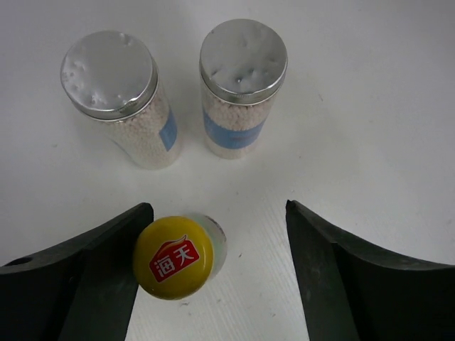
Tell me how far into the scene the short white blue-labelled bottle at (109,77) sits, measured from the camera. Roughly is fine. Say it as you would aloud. Seventeen centimetres
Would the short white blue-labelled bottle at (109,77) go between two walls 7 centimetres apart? Yes
